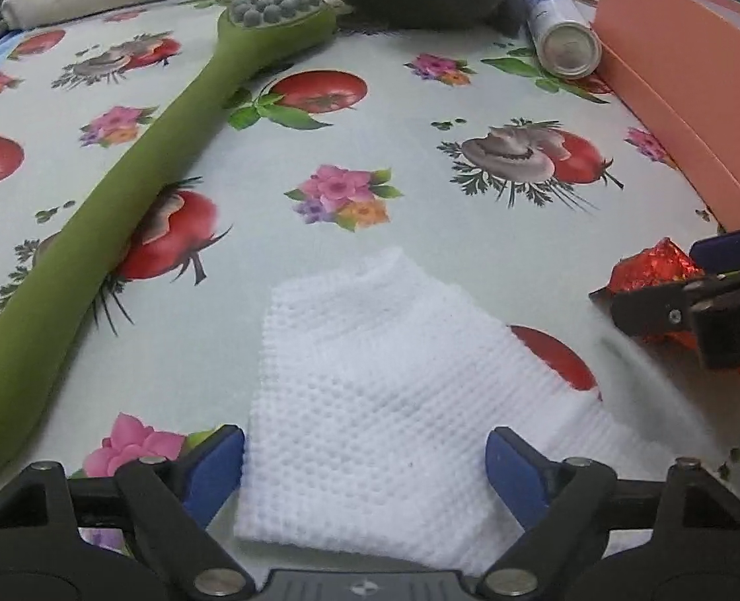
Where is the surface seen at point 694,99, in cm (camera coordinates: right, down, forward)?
(23.3, -14.8, 27.9)

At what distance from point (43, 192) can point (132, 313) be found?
0.132 meters

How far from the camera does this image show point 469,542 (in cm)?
12.8

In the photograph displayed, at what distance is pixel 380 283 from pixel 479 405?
63 millimetres

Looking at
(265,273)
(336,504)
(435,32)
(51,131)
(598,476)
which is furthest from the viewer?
(435,32)

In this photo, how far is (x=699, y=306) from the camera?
0.451ft

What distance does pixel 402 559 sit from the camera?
0.125 metres

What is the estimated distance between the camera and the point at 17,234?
224mm

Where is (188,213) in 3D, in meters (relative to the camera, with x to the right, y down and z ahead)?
(-0.093, -0.045, 0.241)

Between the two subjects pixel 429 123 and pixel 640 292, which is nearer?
pixel 640 292

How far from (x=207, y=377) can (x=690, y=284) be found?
0.599ft

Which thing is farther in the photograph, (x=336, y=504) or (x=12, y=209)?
(x=12, y=209)

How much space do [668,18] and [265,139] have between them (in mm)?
320

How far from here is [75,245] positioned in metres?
0.189

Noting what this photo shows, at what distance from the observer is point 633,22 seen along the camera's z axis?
33.5 centimetres

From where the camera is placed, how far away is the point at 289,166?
27.1 cm

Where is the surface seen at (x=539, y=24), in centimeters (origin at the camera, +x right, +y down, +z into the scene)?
(15.3, -25.2, 38.0)

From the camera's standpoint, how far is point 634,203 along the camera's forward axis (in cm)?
27.2

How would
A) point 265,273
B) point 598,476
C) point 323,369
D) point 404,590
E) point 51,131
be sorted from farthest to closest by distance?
1. point 51,131
2. point 265,273
3. point 323,369
4. point 598,476
5. point 404,590

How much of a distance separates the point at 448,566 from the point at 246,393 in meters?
0.096

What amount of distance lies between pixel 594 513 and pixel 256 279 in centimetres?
17.2

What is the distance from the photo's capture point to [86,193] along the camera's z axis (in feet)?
0.827

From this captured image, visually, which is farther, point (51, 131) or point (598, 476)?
point (51, 131)
